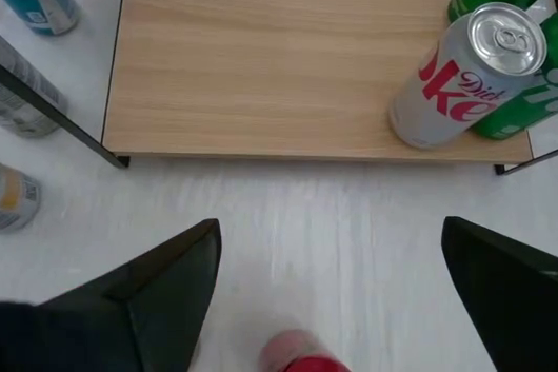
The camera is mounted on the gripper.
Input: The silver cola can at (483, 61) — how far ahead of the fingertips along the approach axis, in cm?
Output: It's 12 centimetres.
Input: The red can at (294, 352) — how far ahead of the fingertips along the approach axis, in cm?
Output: It's 8 centimetres.
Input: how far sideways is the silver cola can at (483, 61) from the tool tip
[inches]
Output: 4 inches right, approximately.
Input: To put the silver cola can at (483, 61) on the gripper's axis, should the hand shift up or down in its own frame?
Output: You'd move up.
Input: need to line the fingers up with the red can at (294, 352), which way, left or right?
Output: Left, as far as I can tell.
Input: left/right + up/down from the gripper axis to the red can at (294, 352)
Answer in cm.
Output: The gripper should go 1 centimetre left and 13 centimetres down.
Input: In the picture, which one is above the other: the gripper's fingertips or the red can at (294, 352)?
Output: The gripper's fingertips appear above the red can at (294, 352) in the picture.
